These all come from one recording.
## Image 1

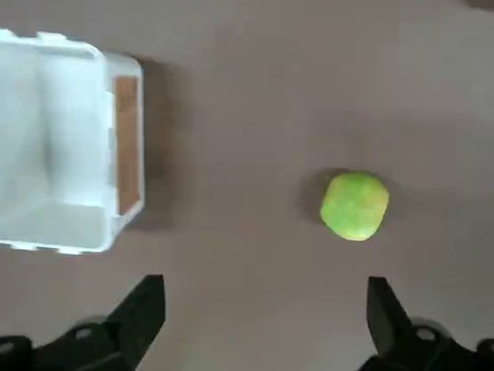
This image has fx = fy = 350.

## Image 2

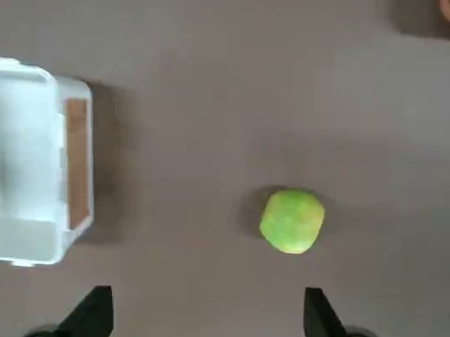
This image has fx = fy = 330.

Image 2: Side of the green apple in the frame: right.
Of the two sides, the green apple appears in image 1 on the right.
